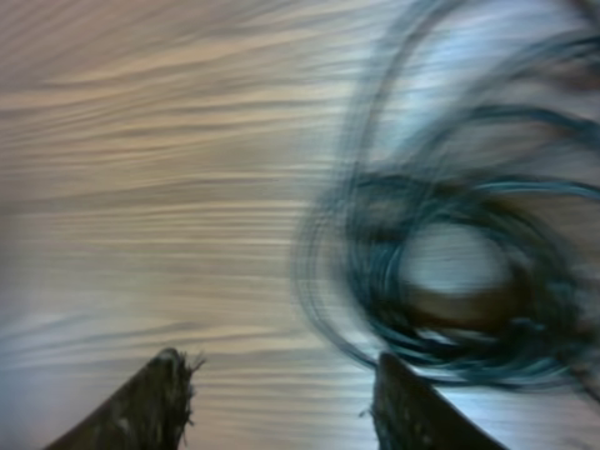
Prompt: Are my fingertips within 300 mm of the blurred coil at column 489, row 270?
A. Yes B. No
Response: A

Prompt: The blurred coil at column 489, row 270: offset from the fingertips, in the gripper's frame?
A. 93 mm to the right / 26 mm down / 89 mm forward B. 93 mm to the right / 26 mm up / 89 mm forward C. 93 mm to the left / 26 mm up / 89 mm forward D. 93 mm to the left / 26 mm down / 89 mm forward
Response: A

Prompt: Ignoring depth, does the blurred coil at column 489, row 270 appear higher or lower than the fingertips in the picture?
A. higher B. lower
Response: A

